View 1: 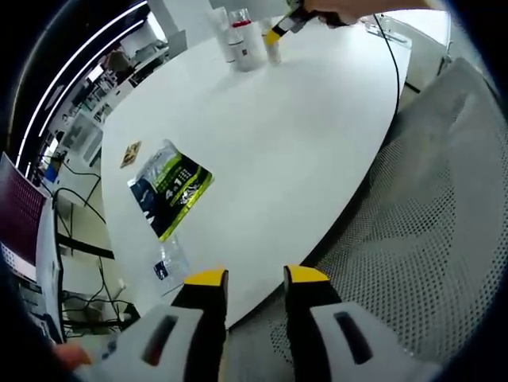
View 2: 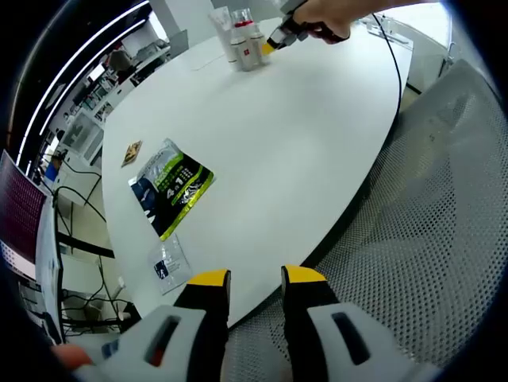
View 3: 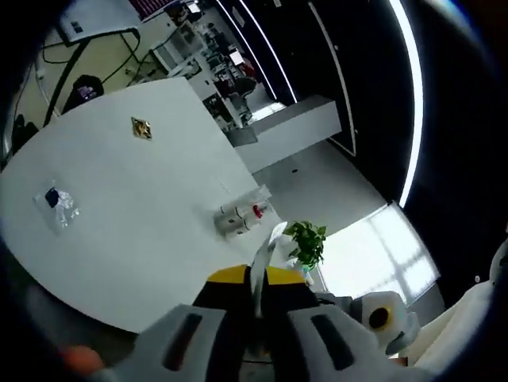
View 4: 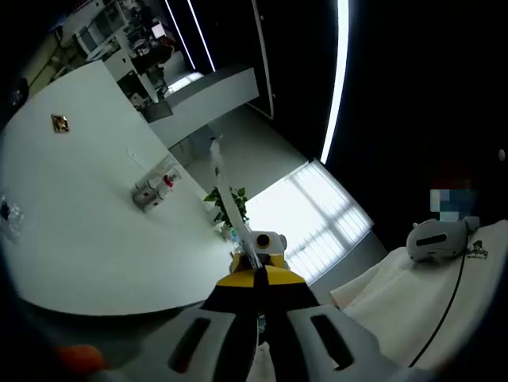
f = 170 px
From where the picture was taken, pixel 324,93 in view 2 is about 245 mm away.
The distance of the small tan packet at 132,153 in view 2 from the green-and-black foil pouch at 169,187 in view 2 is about 204 mm.
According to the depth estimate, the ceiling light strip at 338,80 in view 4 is 1373 mm from the camera.
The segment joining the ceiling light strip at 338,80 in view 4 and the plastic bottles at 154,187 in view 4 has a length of 1924 mm.
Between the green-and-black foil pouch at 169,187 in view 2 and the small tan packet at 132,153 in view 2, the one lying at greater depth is the small tan packet.
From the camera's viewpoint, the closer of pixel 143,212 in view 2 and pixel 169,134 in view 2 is pixel 143,212 in view 2.
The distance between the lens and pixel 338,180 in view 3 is 3143 mm.
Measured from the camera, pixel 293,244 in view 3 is 1231 mm away.
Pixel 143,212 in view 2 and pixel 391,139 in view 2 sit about 406 mm from each other.
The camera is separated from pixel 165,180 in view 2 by 236 mm.
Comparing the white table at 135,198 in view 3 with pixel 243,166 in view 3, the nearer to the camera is the white table at 135,198 in view 3.
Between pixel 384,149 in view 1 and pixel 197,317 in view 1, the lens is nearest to pixel 197,317 in view 1.
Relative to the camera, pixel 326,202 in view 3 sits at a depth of 2950 mm.
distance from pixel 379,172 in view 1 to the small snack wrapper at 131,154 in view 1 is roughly 477 mm
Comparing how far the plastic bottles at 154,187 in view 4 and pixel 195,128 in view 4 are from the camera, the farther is pixel 195,128 in view 4.
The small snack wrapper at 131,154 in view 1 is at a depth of 308 mm.
